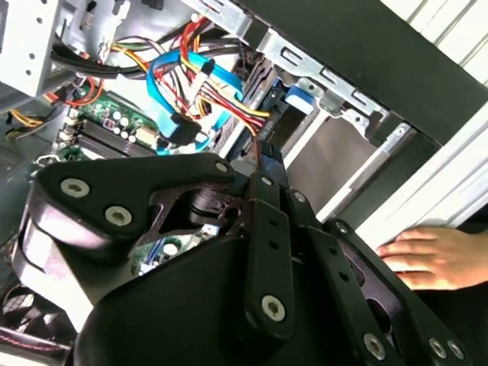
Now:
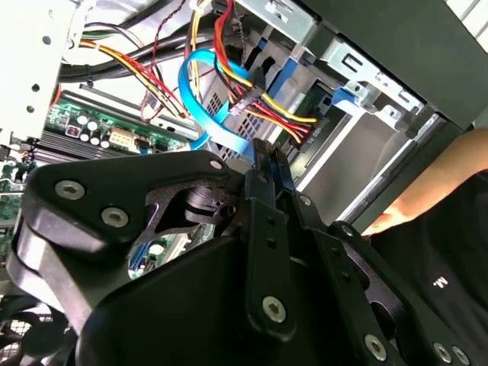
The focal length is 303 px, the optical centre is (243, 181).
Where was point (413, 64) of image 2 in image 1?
[358, 62]
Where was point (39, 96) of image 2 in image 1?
[34, 63]
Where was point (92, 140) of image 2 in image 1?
[122, 134]
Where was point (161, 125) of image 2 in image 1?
hidden
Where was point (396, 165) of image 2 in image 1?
[366, 177]
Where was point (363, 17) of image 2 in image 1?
[291, 12]
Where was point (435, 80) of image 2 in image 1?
[389, 82]
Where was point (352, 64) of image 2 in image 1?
[291, 58]
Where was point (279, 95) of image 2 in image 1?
[253, 96]
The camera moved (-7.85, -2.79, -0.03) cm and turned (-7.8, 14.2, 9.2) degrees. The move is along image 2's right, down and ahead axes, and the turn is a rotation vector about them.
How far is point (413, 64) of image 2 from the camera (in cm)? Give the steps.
Match in image 1: (358, 62)
Lens distortion: small
Corrected for the turn = (358, 62) rotated by (7.8, -14.2, -9.2) degrees = (259, 8)
Disparity in x = 259 - 413 = -154 px
Pixels from centre = 259 - 243 = 16 px
Depth = (focal length * move right - pixels from centre * move ahead) / disparity = (303 * (-7.85) - 16 * (-0.03)) / (-154) = (-2378.55 - (-0.48)) / (-154) = -2378.07 / (-154) = 15.4 cm
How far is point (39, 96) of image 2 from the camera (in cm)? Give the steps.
Match in image 1: (34, 63)
Lens distortion: small
Corrected for the turn = (34, 63) rotated by (7.8, -14.2, -9.2) degrees = (-154, 28)
Disparity in x = -154 - 39 = -193 px
Pixels from centre = -154 - 243 = -397 px
Depth = (focal length * move right - pixels from centre * move ahead) / disparity = (303 * (-7.85) - (-397) * (-0.03)) / (-193) = (-2378.55 - 11.91) / (-193) = -2390.46 / (-193) = 12.4 cm
